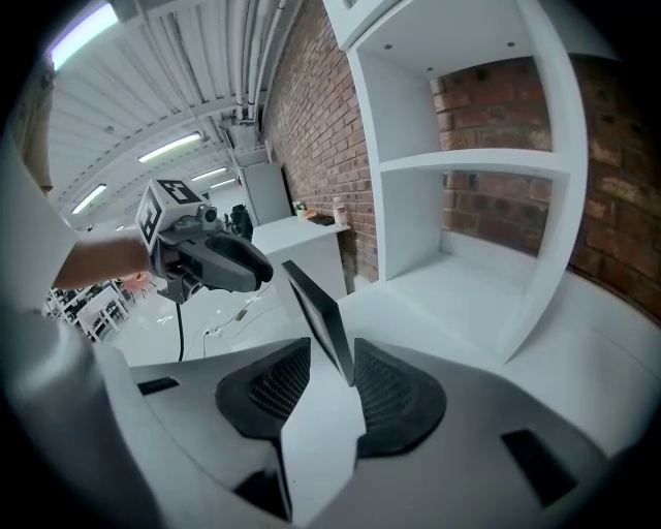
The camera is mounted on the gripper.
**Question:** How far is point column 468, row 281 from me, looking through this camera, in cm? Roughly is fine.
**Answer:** ~28 centimetres.

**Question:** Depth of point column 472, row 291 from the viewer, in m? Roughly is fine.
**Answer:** ~0.26 metres.

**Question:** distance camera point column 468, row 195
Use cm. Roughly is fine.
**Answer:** ~35 centimetres.

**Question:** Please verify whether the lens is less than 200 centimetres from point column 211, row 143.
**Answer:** Nope.

